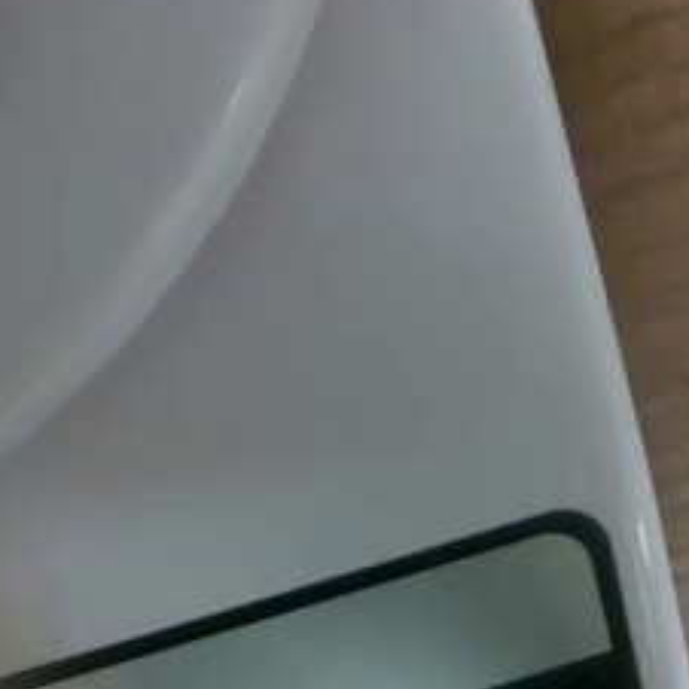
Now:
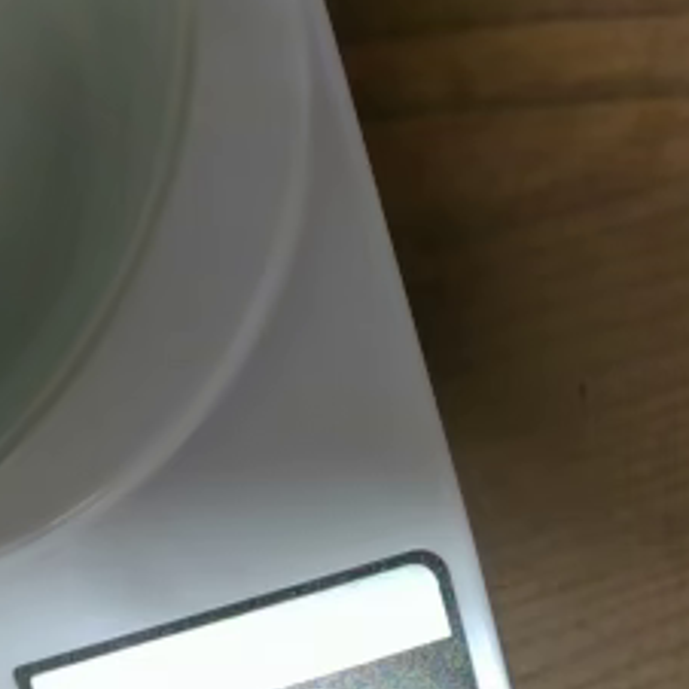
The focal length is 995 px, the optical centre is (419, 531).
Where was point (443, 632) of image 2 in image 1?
[599, 645]
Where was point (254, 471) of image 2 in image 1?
[275, 371]
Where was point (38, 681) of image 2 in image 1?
out of view
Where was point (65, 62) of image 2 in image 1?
out of view
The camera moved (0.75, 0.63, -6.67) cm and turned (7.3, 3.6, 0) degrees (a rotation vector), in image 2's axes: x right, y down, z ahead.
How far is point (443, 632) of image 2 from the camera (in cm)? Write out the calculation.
In image 1: (599, 645)
Lens distortion: small
With the camera's turn undone = (599, 645) rotated by (-7.3, -3.6, 0) degrees = (538, 774)
Disparity in y = 774 - 632 = 142 px
Pixels from centre = 774 - 531 = 243 px
Depth = (focal length · move down - pixels from centre · move ahead) / disparity = (995 · 0.63 - 243 · (-6.67)) / 142 = (626.85 - (-1620.81)) / 142 = 2247.66 / 142 = 15.8 cm
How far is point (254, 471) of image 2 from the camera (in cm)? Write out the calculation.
In image 1: (275, 371)
Lens distortion: small
With the camera's turn undone = (275, 371) rotated by (-7.3, -3.6, 0) degrees = (213, 498)
Disparity in x = 213 - 254 = -41 px
Pixels from centre = 213 - 419 = -206 px
Depth = (focal length · move right - pixels from centre · move ahead) / disparity = (995 · 0.75 - (-206) · (-6.67)) / (-41) = (746.25 - 1374.02) / (-41) = -627.77 / (-41) = 15.3 cm
